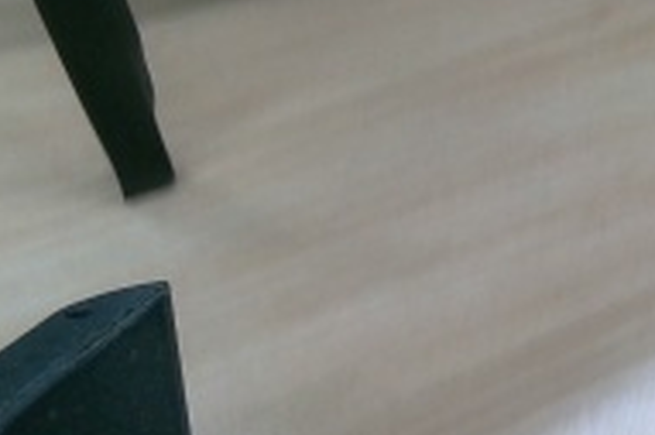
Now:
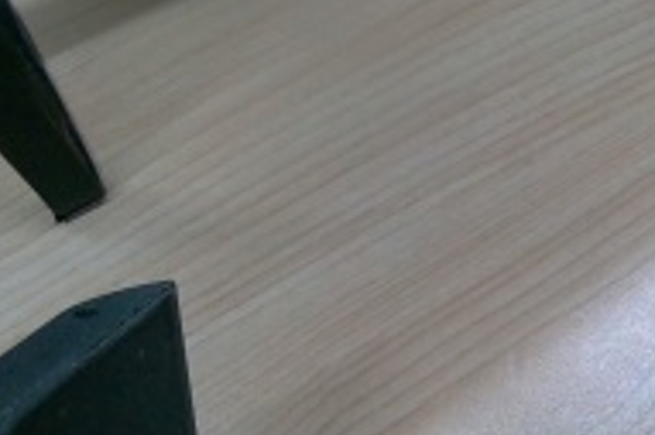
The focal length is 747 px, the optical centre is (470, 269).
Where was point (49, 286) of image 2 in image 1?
[112, 264]
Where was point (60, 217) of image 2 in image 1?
[127, 195]
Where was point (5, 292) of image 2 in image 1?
[64, 263]
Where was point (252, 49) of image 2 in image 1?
[330, 63]
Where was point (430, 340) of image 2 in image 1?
[503, 385]
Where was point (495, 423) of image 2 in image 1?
out of view
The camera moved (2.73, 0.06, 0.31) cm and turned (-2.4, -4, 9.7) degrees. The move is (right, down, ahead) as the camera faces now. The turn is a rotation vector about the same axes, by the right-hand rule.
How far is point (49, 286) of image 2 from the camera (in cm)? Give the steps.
Match in image 1: (112, 264)
Lens distortion: small
Corrected for the turn = (112, 264) rotated by (2.4, 4, -9.7) degrees = (176, 288)
Shift in x = 176 - 49 = 127 px
Pixels from centre = 176 - 470 = -294 px
Depth = (focal length × move right - pixels from centre × move ahead) / shift = (747 × 2.73 - (-294) × 0.31) / 127 = (2039.31 - (-91.14)) / 127 = 2130.45 / 127 = 16.8 cm
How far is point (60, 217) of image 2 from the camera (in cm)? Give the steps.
Match in image 1: (127, 195)
Lens distortion: small
Corrected for the turn = (127, 195) rotated by (2.4, 4, -9.7) degrees = (177, 219)
Shift in x = 177 - 60 = 117 px
Pixels from centre = 177 - 470 = -293 px
Depth = (focal length × move right - pixels from centre × move ahead) / shift = (747 × 2.73 - (-293) × 0.31) / 117 = (2039.31 - (-90.83)) / 117 = 2130.14 / 117 = 18.2 cm
